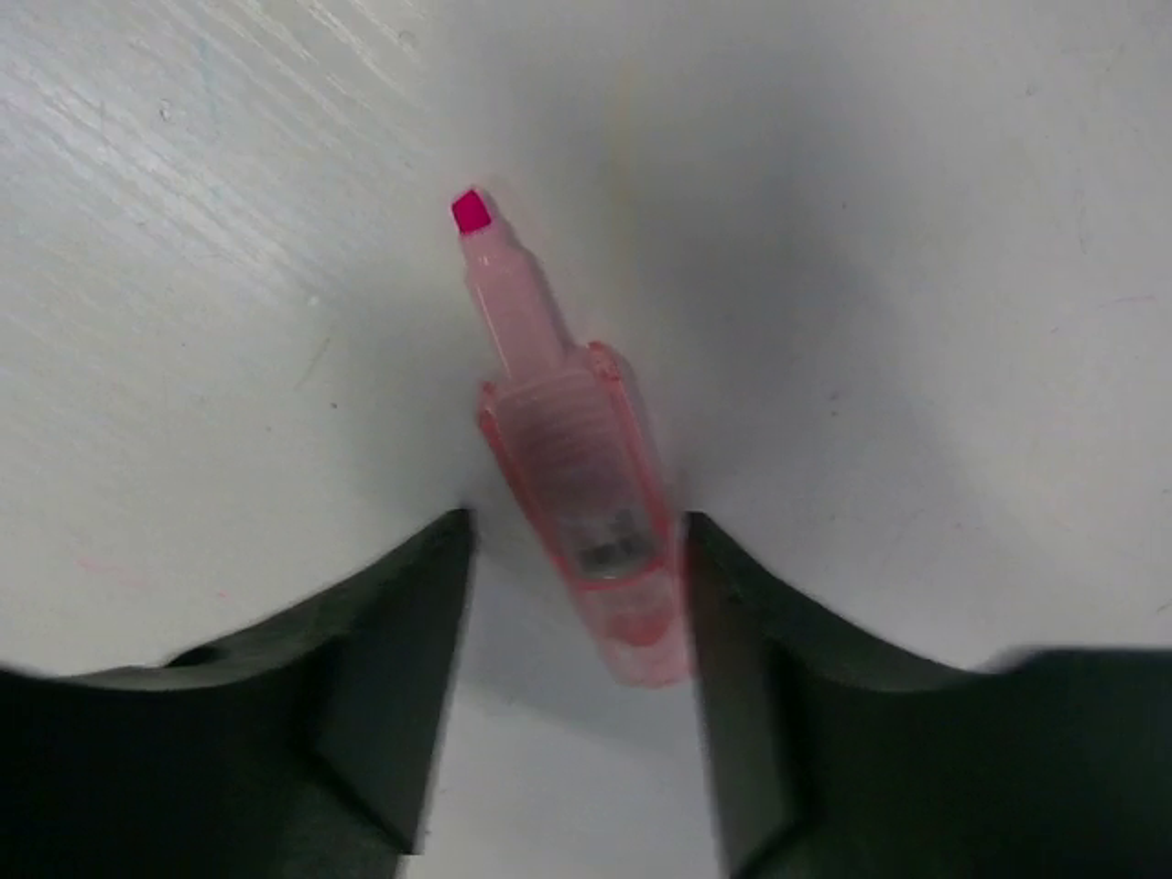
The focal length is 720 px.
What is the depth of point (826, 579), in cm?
16.4
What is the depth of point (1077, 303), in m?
0.132
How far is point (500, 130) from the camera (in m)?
0.110
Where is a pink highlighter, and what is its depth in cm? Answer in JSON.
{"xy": [563, 429], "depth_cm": 12.5}
